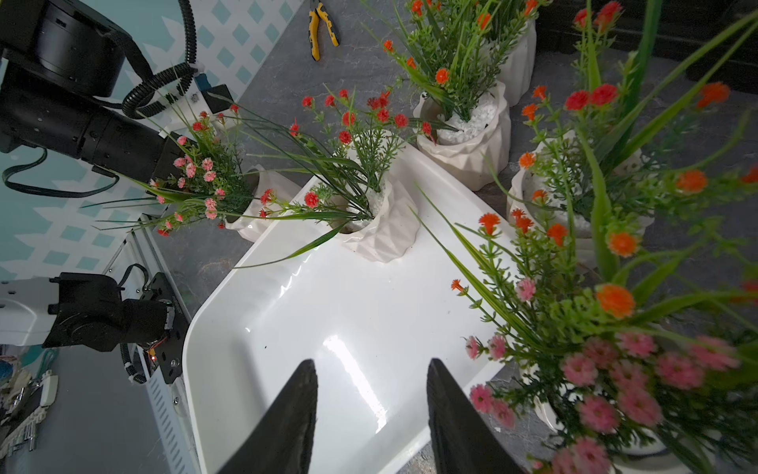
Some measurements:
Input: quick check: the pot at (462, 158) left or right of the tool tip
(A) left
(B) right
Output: B
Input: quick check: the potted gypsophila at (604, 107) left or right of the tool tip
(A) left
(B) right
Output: B
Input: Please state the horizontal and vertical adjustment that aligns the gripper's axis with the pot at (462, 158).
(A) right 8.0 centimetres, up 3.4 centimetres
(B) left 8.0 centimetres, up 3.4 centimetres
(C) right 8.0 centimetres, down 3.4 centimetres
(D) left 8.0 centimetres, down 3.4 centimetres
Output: A
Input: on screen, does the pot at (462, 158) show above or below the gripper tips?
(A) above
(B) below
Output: A
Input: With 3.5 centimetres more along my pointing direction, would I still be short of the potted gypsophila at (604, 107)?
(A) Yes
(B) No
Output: A
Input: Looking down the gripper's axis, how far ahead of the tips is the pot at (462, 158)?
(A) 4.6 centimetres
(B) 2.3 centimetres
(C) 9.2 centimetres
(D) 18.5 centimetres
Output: D
